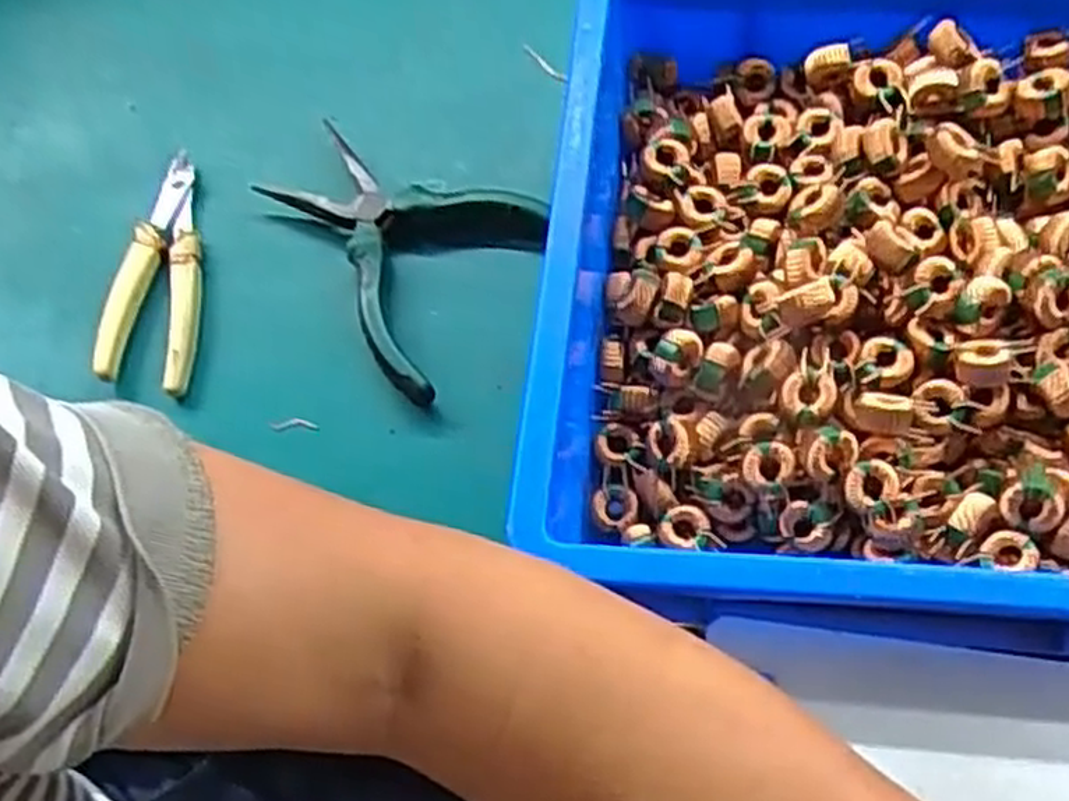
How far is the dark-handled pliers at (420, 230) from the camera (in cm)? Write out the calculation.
Edge pixels: (324, 121), (429, 410)
True size parallel to the image plane ≈ 14.4 cm
Size in the image = √((429 - 324)² + (410 - 121)²) = 307 px
Focal length ≈ 990 px
Depth = focal length × true size / size in the image = 990 × 14.4 / 307 = 46.4 cm
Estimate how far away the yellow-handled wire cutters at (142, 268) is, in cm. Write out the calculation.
Edge pixels: (172, 159), (117, 379)
True size parallel to the image plane ≈ 10.7 cm
Size in the image = √((172 - 117)² + (379 - 159)²) = 227 px
Depth = focal length × true size / size in the image = 990 × 10.7 / 227 = 46.7 cm
